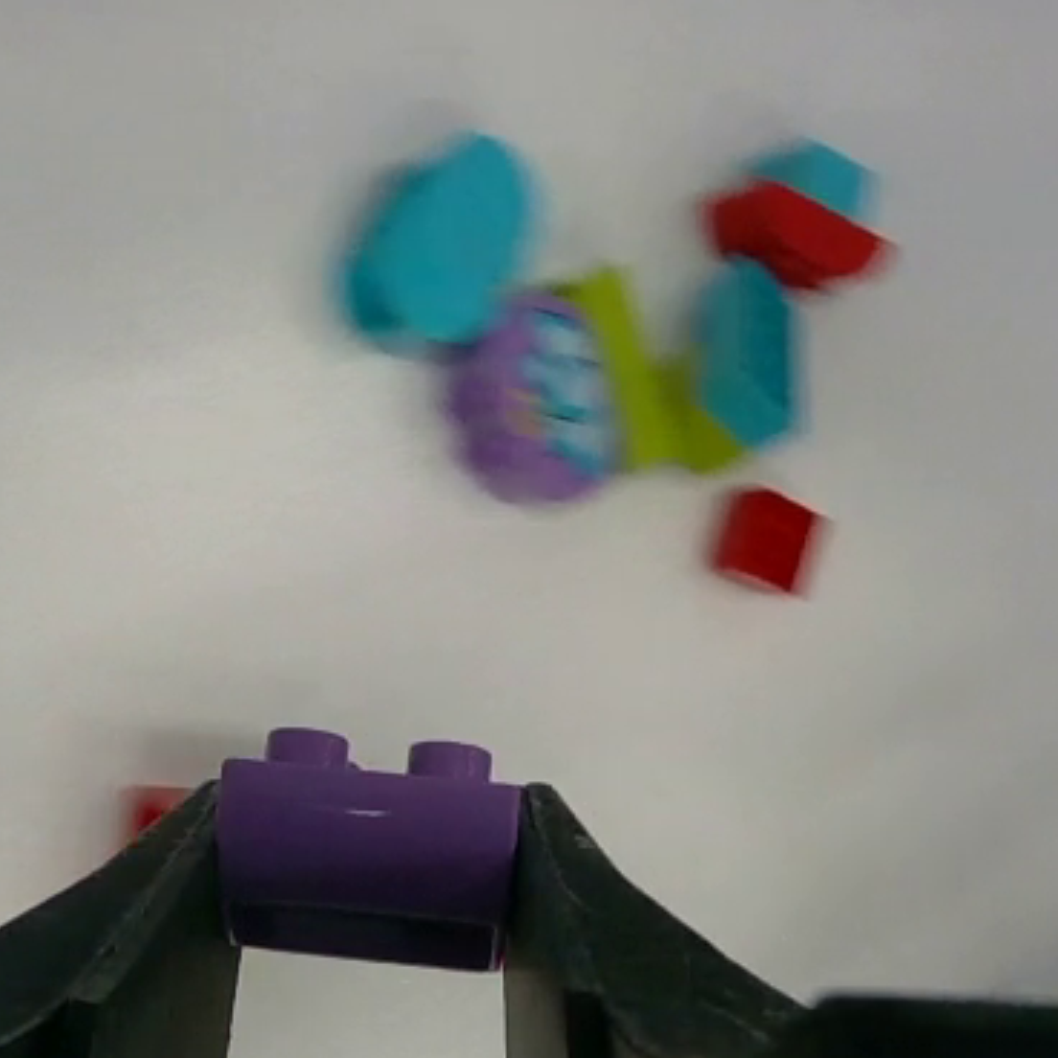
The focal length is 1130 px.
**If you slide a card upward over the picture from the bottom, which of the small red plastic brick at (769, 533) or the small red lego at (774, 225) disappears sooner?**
the small red plastic brick

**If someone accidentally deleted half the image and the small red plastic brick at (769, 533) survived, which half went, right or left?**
left

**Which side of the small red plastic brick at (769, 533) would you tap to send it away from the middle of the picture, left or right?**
left

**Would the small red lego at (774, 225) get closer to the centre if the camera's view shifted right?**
yes

